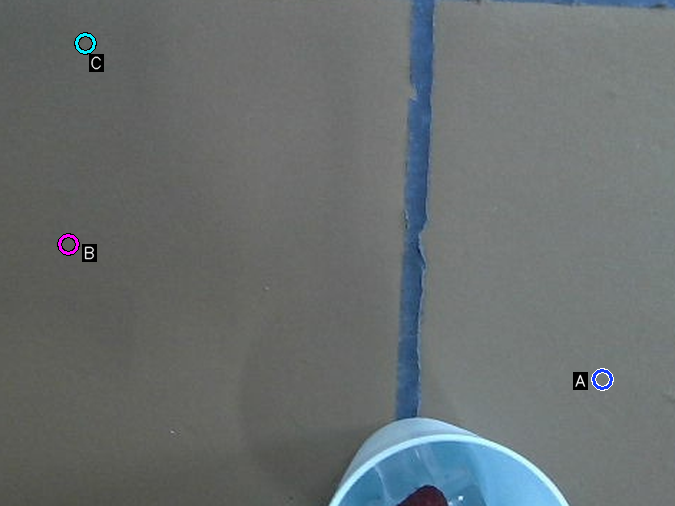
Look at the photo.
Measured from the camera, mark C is 27.9 cm away.
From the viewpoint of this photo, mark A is 26.6 cm away.
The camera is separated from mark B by 27.4 cm.
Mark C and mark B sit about 8.3 cm from each other.
